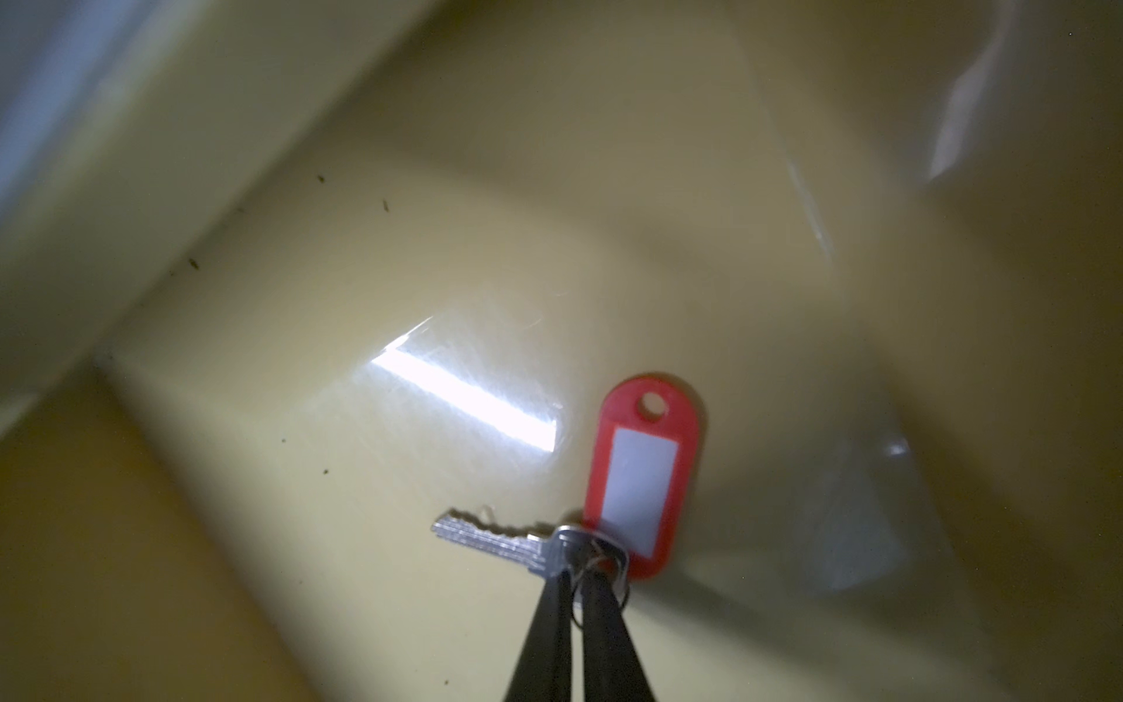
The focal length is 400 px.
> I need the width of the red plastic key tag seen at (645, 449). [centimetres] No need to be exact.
2 cm
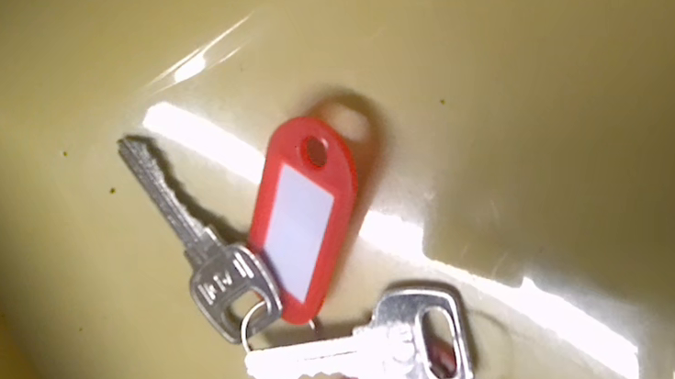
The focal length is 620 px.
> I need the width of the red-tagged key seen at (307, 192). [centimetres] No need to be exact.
2 cm
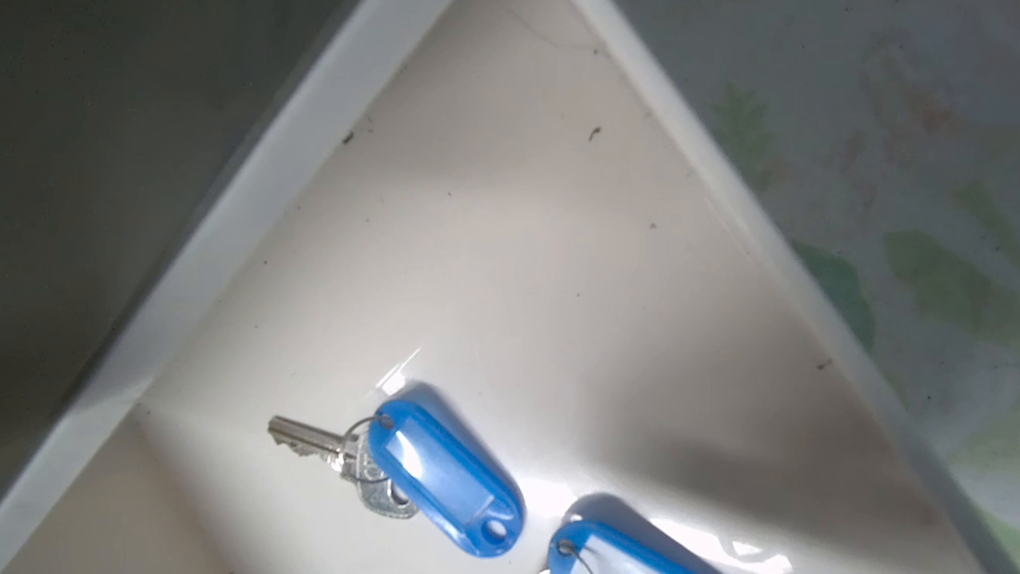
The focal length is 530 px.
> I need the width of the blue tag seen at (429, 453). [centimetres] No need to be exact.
2 cm
